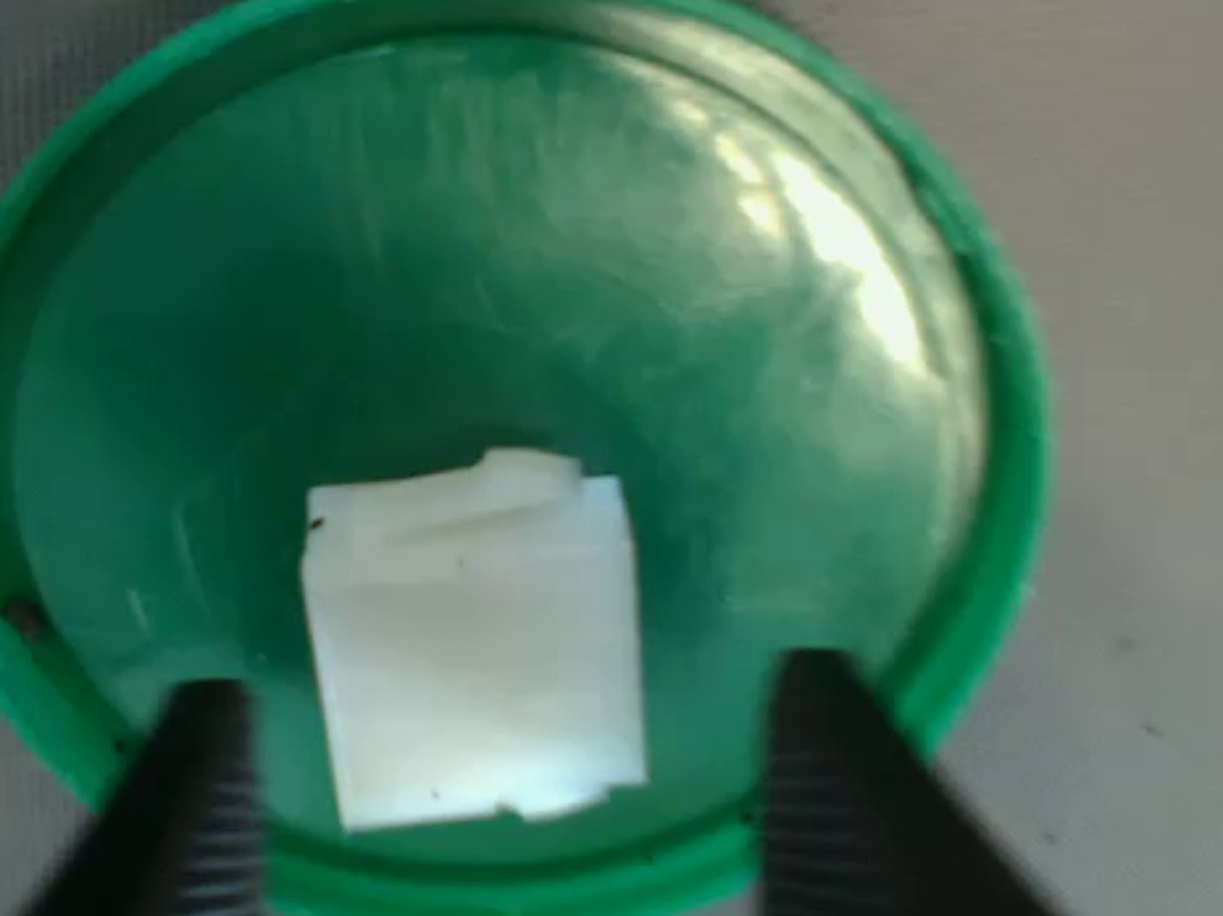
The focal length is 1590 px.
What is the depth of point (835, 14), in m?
0.117
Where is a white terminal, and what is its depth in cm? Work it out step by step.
Location: (479, 638)
Endpoints: (460, 465), (486, 817)
Apparent span = √((486 − 460)² + (817 − 465)²) = 353 px
Physical span ≈ 2.9 cm
Depth = focal length × physical span ÷ apparent span = 1590 × 2.9 ÷ 353 = 13.1 cm
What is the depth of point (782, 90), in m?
0.116
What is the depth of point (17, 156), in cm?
12.2
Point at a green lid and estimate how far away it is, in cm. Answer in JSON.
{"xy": [485, 217], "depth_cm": 12.1}
